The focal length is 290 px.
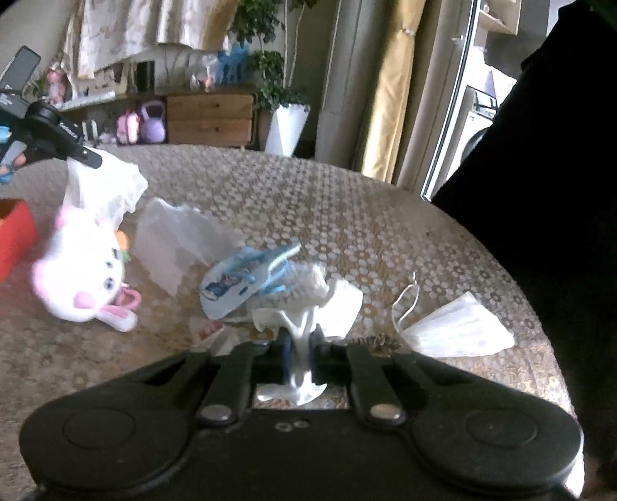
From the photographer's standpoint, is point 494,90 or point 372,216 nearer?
point 372,216

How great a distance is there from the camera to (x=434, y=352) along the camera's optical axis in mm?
234

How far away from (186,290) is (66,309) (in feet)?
0.410

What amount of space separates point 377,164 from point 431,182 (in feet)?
1.087

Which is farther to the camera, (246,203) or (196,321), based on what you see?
(246,203)

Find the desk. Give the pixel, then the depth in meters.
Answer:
(386, 216), 0.439 meters

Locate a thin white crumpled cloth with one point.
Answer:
(339, 305)

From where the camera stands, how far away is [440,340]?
239 millimetres

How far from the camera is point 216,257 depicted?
31.5cm

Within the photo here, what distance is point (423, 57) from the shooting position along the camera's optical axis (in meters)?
1.068

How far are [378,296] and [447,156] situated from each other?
1.438 meters

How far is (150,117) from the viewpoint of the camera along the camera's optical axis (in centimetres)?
137.4

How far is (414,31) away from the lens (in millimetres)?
998

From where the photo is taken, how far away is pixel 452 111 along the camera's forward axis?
45.84 inches

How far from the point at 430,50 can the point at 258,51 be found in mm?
979

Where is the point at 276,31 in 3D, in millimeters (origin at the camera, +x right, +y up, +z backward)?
(-154, 1343, -1258)

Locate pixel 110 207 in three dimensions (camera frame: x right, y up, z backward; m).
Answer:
(-0.259, 0.074, -0.317)

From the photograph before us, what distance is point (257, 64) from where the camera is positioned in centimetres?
138.4

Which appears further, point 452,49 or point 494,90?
point 494,90
